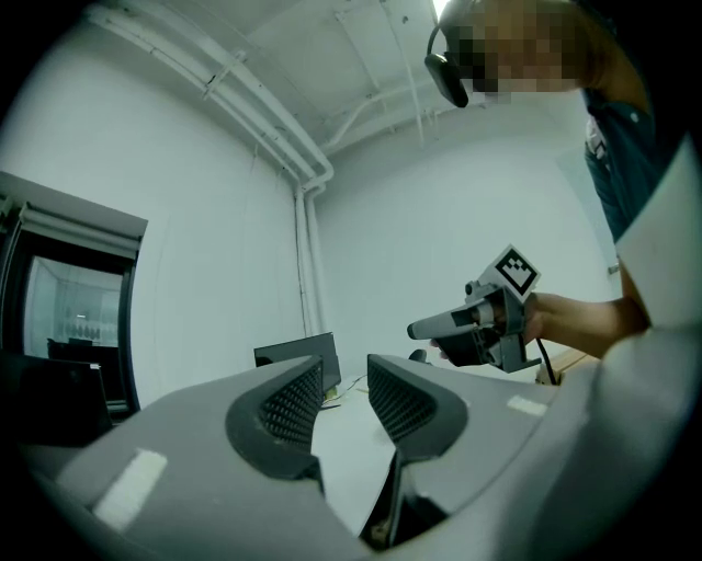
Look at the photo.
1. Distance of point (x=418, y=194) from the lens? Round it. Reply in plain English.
5 feet, roughly.
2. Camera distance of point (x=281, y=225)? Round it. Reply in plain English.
Somewhere near 4 feet.
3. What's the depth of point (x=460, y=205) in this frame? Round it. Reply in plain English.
It's 4 feet away.
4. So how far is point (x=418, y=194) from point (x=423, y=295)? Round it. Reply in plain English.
Around 3 feet, point to point.
